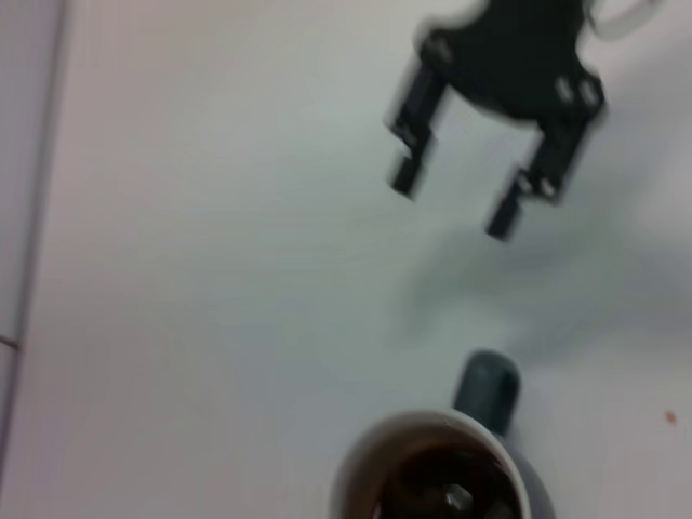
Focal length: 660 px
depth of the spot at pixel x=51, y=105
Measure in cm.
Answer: The depth of the spot at pixel x=51, y=105 is 57.7 cm.
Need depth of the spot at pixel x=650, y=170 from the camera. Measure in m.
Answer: Looking through the camera, the spot at pixel x=650, y=170 is about 0.306 m away.
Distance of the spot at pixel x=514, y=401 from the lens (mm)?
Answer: The spot at pixel x=514, y=401 appears at a camera distance of 271 mm.
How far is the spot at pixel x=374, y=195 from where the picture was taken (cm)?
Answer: The distance between the lens and the spot at pixel x=374, y=195 is 37.4 cm.
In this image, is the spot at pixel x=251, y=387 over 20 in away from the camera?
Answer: no
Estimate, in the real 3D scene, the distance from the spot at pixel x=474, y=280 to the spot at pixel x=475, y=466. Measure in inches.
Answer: The direct distance between the spot at pixel x=474, y=280 and the spot at pixel x=475, y=466 works out to 3.5 in.
